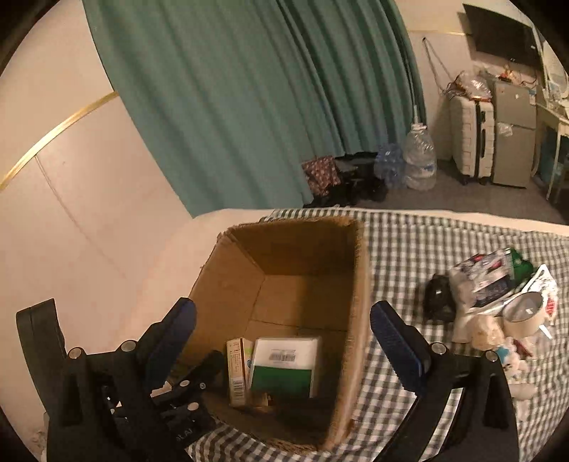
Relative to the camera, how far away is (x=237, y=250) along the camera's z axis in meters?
0.37

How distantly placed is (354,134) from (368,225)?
5.670ft

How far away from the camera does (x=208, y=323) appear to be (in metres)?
0.30

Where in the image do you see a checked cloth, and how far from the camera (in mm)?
(426, 248), 336 mm

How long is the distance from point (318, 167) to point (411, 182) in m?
0.70

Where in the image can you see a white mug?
(525, 314)

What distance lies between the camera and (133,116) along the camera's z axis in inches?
20.90

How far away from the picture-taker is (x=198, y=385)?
0.11 meters

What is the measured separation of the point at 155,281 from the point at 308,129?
1533mm

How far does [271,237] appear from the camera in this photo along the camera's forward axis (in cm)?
34.2

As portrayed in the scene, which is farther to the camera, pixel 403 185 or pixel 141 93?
pixel 403 185

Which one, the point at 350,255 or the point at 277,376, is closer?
the point at 277,376

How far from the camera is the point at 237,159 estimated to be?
94.0cm

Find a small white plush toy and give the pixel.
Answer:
(498, 337)

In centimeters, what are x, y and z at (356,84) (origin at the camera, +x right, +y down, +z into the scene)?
(60.8, -128.8, 142.8)

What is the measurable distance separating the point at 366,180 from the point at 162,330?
1.60 meters

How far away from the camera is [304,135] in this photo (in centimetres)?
154.3

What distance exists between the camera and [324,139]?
1.79m

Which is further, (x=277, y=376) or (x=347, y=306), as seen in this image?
(x=347, y=306)

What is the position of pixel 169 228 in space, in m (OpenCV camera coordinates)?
(-0.379, -0.034, 0.661)
